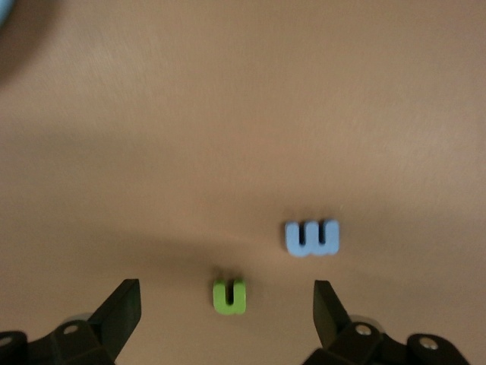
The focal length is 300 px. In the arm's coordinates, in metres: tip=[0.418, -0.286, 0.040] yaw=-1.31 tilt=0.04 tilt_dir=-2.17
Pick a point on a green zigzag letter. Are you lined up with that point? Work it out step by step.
Green zigzag letter: pixel (225, 308)
Going straight down, the gripper lands at: (229, 263)
Gap right in the picture ≈ -0.004 m
Gap up in the picture ≈ -0.029 m
Picture right, in the arm's axes = (cos(yaw), sin(yaw)) = (cos(-1.31), sin(-1.31)) = (0.258, -0.966)
Picture up, in the arm's axes = (-sin(yaw), cos(yaw)) = (0.966, 0.258)
Move = gap right × picture right + gap up × picture up = -0.004 × (0.258, -0.966) + (-0.029) × (0.966, 0.258) = (-0.029, -0.004) m
Goal = tip + move = (0.418, -0.286) + (-0.029, -0.004) = (0.389, -0.290) m
Distance to move = √((-0.029)² + (-0.004)²) = 0.029 m
Lined up (within 0.02 m)? 0.029 ≥ 0.02, so no
